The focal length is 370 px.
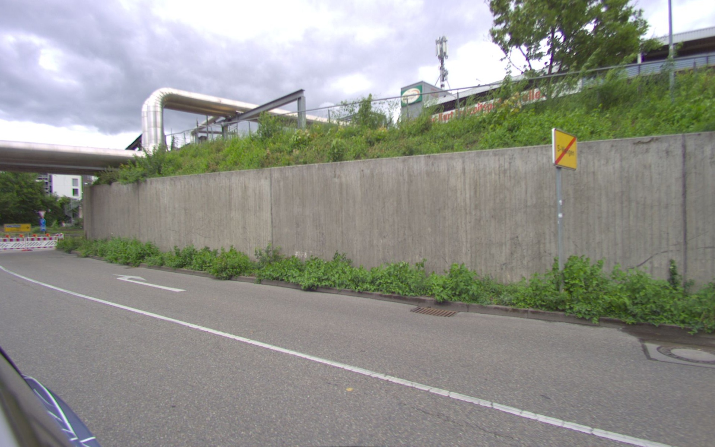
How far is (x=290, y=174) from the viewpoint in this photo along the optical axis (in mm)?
11369

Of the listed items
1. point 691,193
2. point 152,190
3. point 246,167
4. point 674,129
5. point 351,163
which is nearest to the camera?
point 691,193

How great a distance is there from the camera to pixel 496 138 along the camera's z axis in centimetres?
880

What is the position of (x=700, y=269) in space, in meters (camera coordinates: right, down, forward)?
(5.65, 0.75, 6.03)

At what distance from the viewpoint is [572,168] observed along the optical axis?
6.45 metres

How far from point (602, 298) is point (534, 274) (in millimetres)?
1590

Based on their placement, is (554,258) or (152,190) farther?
(152,190)

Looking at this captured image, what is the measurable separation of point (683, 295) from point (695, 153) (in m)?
2.28

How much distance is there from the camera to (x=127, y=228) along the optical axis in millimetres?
19205

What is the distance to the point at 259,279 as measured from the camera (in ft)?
33.9

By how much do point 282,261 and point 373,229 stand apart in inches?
110

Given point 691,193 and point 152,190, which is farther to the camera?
point 152,190

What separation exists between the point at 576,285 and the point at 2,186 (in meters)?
93.9

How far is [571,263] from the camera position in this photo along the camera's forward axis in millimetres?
6962

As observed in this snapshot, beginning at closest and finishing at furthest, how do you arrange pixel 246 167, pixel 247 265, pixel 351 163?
1. pixel 351 163
2. pixel 247 265
3. pixel 246 167

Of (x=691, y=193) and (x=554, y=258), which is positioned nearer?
(x=691, y=193)

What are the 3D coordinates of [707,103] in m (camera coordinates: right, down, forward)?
(6.68, -2.17, 6.98)

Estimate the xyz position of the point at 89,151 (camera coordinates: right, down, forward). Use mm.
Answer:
(-14654, -3858, 20742)

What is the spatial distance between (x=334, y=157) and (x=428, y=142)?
8.92ft

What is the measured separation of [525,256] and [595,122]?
128 inches

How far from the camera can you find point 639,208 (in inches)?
255

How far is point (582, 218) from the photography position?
6996 mm

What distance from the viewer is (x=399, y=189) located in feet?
30.2
